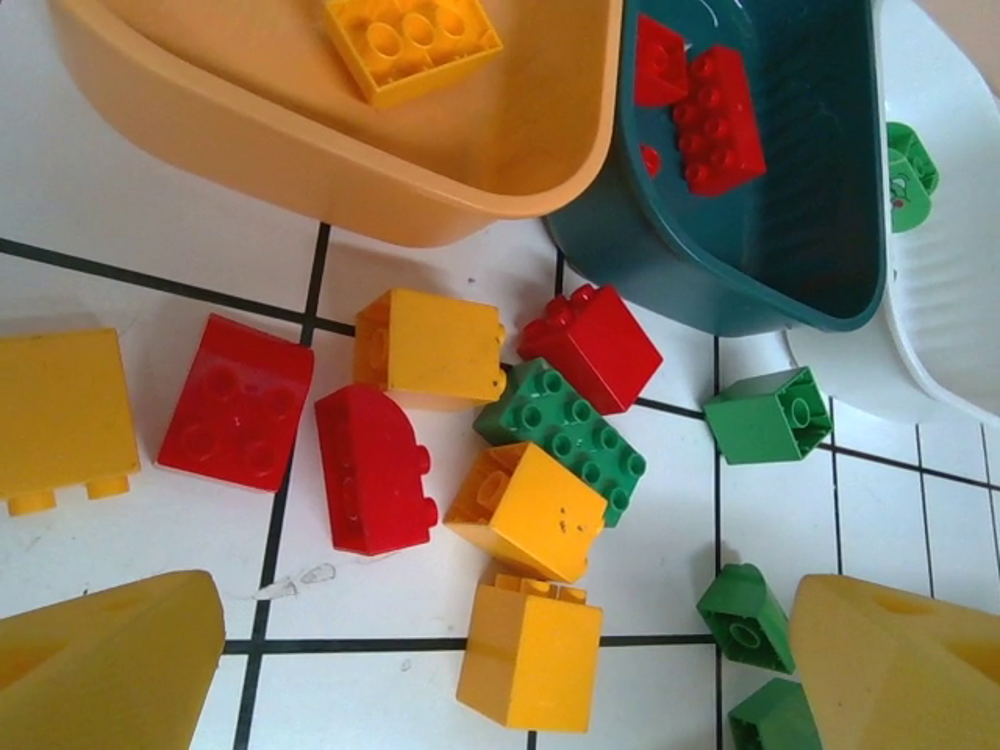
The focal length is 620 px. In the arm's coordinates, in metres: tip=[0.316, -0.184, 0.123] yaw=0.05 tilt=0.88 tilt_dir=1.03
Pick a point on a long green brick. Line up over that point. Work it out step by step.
Long green brick: pixel (539, 410)
Going straight down, the gripper lands at: (294, 564)
Gap right in the image ≈ 0.074 m
Gap up in the image ≈ 0.051 m
Image right, in the arm's axes = (cos(yaw), sin(yaw)) = (cos(0.05), sin(0.05)) = (0.999, 0.050)
Image up, in the arm's axes = (-sin(yaw), cos(yaw)) = (-0.050, 0.999)
Move = gap right × image right + gap up × image up = 0.074 × (0.999, 0.050) + 0.051 × (-0.050, 0.999) = (0.071, 0.055) m
Goal = tip + move = (0.316, -0.184) + (0.071, 0.055) = (0.387, -0.129) m
Length of the move = √(0.071² + 0.055²) = 0.090 m
Already lined up (within 0.02 m)? 0.090 ≥ 0.02, so no
